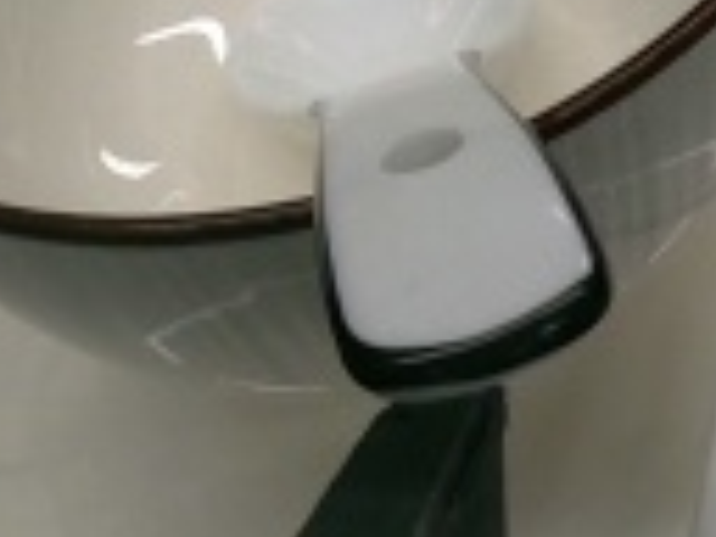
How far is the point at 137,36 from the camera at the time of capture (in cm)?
17.7

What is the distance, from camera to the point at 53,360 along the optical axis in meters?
0.19

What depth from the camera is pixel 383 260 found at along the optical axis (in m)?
0.08

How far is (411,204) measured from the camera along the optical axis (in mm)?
84

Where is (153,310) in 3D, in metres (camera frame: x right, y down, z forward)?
(-0.017, 0.004, 0.117)

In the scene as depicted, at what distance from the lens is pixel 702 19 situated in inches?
4.10

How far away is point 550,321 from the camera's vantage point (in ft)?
0.24

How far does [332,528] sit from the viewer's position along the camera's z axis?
0.08 m

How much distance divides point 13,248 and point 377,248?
0.144 feet

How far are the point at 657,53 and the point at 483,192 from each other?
0.099ft

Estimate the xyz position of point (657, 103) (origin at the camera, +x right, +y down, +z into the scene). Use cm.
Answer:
(2.6, -1.5, 10.6)

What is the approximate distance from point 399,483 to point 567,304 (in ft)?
0.06

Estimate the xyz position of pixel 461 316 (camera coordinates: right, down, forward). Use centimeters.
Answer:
(0.6, 0.3, 7.4)

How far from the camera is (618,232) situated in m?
0.12

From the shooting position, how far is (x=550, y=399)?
16.0 cm

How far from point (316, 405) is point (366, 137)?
81 mm
